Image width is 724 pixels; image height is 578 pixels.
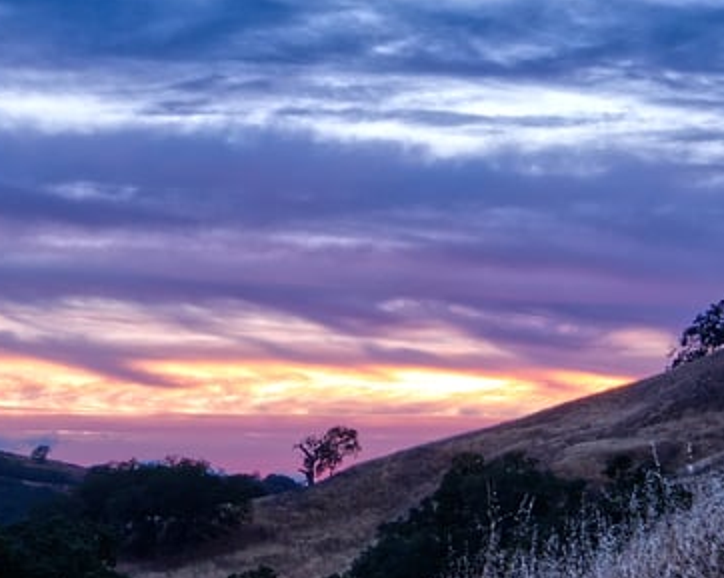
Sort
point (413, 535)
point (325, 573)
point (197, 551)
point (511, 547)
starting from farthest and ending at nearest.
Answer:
point (197, 551), point (325, 573), point (413, 535), point (511, 547)

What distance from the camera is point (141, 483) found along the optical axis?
54.5 metres

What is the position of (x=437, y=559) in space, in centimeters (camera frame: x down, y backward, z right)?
(595, -2570, 164)

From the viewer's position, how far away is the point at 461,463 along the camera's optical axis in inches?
1467

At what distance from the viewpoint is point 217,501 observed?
53577 mm

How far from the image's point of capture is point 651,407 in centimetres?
5839

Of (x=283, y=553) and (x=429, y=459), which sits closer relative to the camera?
(x=283, y=553)

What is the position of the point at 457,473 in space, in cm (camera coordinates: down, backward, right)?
(524, -3326, 269)

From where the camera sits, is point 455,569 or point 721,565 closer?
point 721,565

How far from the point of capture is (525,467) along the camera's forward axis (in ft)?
106

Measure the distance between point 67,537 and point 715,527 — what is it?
11.6 metres

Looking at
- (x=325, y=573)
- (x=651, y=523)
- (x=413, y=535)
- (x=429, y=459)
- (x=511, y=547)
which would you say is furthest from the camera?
(x=429, y=459)

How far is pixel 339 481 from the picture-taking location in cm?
6274

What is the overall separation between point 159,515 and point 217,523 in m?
2.70

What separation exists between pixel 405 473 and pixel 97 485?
1590 cm

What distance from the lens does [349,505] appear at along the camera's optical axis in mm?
57414

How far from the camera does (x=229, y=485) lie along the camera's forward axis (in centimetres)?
5470

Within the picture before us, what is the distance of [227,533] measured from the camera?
53.1m

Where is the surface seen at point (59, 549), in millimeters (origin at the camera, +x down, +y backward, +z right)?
(3895, -17198, -4535)

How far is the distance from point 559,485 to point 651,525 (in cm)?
1819

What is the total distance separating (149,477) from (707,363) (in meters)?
30.1

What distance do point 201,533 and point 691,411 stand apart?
23.0 meters

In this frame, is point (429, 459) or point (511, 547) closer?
point (511, 547)
